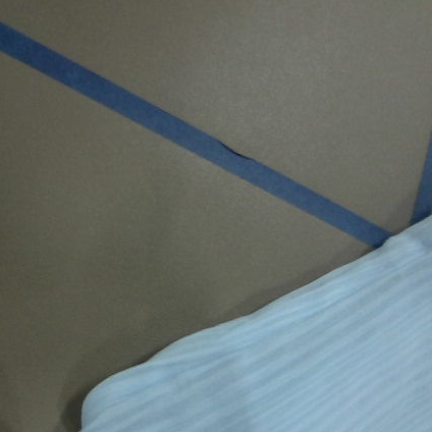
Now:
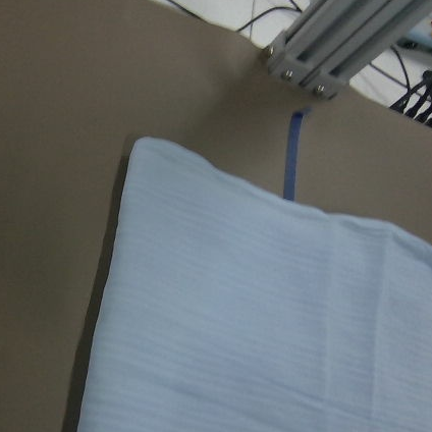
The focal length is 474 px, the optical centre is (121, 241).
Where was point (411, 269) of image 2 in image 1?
out of view
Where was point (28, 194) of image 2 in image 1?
out of view
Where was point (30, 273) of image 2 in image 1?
out of view
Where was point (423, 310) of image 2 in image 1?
out of view
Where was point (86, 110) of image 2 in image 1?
out of view
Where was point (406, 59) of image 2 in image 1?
out of view
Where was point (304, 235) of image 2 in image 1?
out of view
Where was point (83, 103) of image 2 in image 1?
out of view
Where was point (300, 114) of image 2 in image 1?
out of view
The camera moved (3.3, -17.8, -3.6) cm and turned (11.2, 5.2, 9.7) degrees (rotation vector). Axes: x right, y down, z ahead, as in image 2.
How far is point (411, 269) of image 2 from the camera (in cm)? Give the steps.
In image 1: out of view, so can't triangulate
Estimated depth ≈ 37.5 cm
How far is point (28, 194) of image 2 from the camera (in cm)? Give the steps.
In image 1: out of view, so can't triangulate
Estimated depth ≈ 29.5 cm
